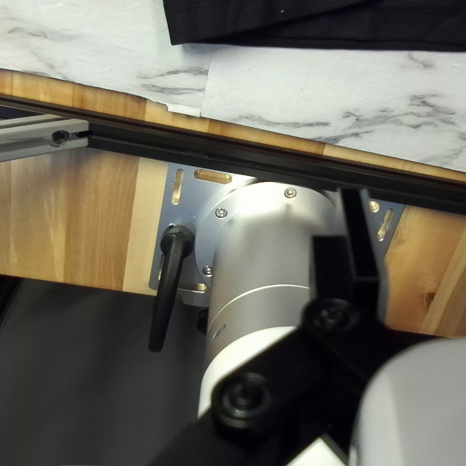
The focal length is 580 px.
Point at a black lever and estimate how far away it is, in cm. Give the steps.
Location: (179, 239)
Opposite edges: (166, 331), (179, 226)
Size in pixels = √((179 − 166)² + (331 − 226)²) = 106 px
True size ≈ 8.8 cm
Distance from the camera = focal length × true size ÷ size in pixels = 580 × 8.8 ÷ 106 = 48.2 cm
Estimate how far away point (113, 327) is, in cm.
92.0
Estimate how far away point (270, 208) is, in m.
0.421
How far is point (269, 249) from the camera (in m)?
0.378
